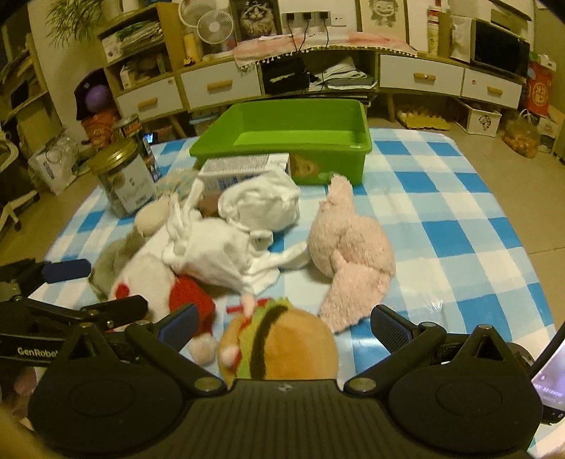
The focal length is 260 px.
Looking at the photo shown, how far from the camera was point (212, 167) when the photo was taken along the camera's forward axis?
0.968 ft

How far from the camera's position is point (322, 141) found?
444 millimetres

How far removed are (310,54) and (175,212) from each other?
1199 millimetres

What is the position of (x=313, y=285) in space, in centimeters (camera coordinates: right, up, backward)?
(2.7, -3.7, -24.5)

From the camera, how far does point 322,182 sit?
0.346 meters

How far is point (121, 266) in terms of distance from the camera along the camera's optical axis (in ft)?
0.775

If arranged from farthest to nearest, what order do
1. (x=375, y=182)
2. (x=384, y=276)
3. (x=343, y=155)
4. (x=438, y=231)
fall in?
(x=375, y=182) → (x=343, y=155) → (x=438, y=231) → (x=384, y=276)

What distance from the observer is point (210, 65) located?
946 millimetres

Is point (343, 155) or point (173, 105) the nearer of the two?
point (343, 155)

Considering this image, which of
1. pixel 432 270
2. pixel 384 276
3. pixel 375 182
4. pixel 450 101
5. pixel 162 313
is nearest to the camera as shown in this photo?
pixel 162 313

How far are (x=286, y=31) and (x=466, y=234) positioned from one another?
1333 millimetres

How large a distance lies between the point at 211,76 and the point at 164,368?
49.65 inches

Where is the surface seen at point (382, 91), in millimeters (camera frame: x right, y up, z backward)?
(454, 716, -1013)

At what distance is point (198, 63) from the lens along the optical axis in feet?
3.335

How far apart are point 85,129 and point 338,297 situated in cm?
170.3

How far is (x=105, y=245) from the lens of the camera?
1.084 feet

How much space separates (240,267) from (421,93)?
1.274 metres

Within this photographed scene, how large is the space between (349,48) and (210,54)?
2.287ft

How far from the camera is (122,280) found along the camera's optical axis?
18.6 cm

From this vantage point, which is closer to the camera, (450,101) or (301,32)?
(301,32)

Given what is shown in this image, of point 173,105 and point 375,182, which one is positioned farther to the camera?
point 173,105

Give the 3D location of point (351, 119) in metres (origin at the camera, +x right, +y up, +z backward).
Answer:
(0.126, 0.237, -0.443)

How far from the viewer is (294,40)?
907 millimetres
